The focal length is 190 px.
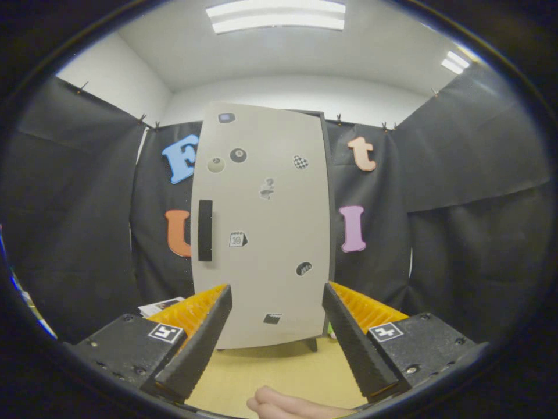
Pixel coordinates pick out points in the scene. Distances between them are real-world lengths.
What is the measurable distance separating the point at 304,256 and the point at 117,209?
107.9 cm

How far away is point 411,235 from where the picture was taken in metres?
1.046

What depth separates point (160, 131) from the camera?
1132mm

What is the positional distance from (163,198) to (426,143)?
5.582 feet

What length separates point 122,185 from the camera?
34.35 inches

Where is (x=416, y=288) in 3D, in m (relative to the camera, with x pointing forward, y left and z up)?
(0.913, -0.924, -0.589)

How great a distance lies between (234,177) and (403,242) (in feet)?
3.831

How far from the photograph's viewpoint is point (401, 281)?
1009 millimetres

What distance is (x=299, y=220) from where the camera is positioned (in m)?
0.467

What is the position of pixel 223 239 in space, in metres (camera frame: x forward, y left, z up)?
(0.396, 0.120, -0.074)

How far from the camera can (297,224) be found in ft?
1.519

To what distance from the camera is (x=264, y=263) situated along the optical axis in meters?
0.422

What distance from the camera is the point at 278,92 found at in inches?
56.98

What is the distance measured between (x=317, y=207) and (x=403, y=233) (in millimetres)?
942

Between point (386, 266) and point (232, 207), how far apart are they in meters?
1.101

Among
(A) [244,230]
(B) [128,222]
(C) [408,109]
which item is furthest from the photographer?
(C) [408,109]

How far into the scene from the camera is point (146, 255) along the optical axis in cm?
91.7

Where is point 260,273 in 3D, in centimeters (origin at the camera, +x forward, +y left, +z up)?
(41.5, 4.2, -17.0)

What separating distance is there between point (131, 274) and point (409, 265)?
1.795 meters

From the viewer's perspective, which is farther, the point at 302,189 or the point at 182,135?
the point at 182,135

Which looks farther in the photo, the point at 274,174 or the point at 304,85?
the point at 304,85

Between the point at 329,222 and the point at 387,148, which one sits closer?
the point at 329,222

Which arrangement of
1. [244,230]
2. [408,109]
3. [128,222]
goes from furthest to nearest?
[408,109]
[128,222]
[244,230]
